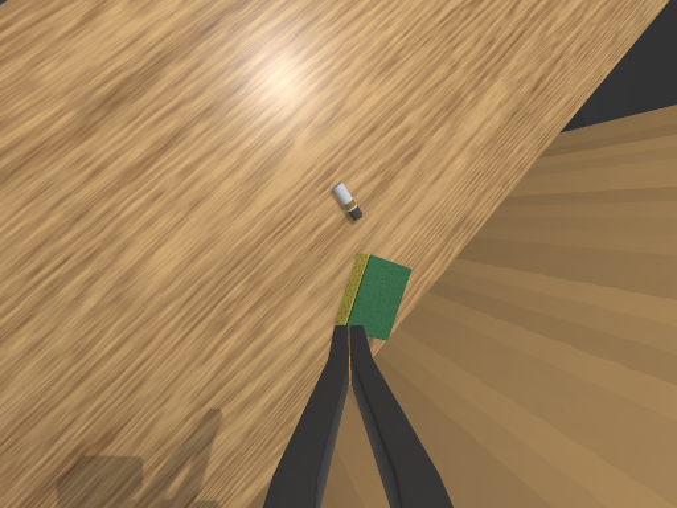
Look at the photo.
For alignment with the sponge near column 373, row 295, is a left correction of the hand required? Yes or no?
No.

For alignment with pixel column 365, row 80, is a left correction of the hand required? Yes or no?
No.

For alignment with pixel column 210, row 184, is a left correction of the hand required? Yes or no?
Yes.

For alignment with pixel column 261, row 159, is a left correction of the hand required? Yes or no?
Yes.

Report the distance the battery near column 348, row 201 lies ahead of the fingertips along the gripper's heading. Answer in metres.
0.258 metres.

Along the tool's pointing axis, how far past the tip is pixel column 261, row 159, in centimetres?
24.7 centimetres.

